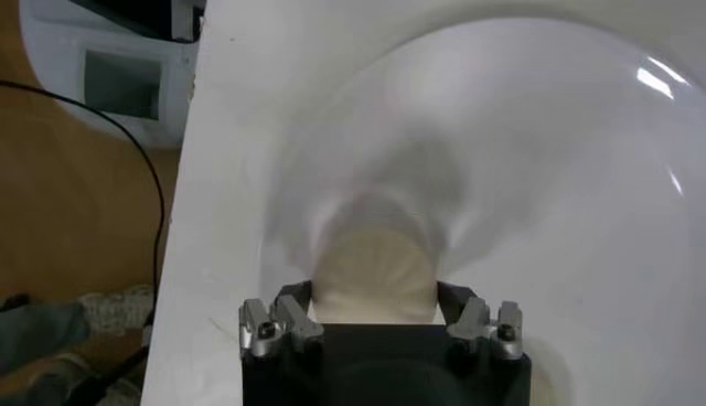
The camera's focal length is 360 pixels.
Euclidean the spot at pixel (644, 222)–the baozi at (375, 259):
178 mm.
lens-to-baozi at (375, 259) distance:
231 mm.
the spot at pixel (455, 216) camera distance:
240 mm.
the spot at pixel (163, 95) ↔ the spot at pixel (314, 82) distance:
656 mm.
